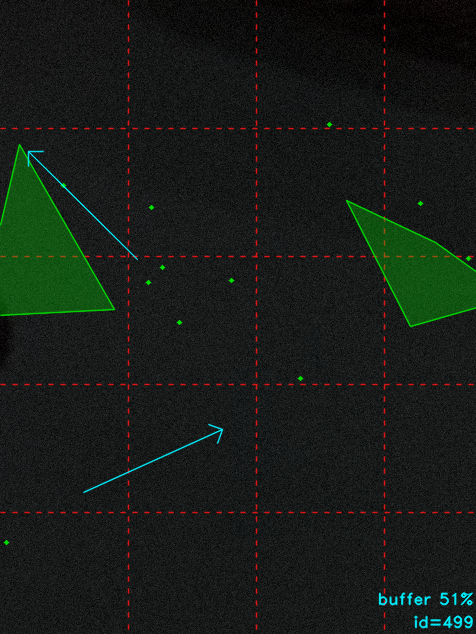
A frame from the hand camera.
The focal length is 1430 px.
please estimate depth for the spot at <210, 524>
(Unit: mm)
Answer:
469 mm
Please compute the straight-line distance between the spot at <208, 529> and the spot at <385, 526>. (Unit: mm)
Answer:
67 mm
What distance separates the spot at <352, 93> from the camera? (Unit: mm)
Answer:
514 mm
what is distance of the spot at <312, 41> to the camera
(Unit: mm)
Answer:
510 mm
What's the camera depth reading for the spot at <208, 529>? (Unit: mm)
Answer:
468 mm
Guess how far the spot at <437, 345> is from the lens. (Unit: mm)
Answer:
514 mm
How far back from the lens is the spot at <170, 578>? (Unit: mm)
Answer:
461 mm
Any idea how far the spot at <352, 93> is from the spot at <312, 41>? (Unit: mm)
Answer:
22 mm
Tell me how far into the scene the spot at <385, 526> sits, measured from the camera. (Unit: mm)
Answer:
495 mm
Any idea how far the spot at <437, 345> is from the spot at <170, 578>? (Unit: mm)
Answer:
131 mm
